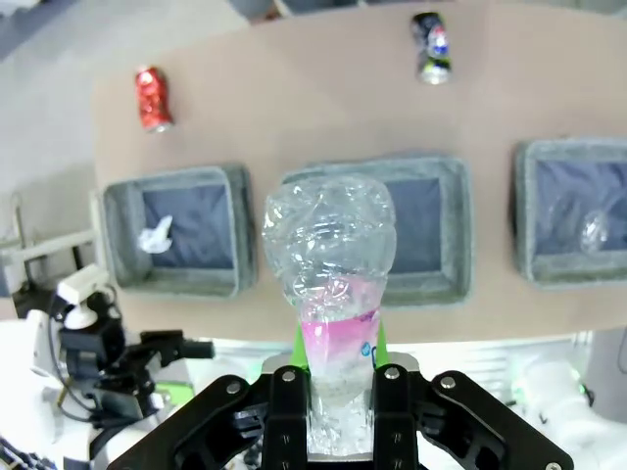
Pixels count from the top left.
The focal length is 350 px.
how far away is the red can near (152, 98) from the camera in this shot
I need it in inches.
23.5 in from the camera.
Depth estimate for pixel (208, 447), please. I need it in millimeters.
Roughly 92 mm.
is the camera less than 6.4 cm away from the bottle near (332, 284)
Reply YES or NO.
NO
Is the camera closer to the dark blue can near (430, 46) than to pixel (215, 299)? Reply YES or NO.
YES
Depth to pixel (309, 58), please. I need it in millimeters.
I'd estimate 555 mm.
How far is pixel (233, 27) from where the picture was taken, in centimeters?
Somewhere near 145.1 cm.
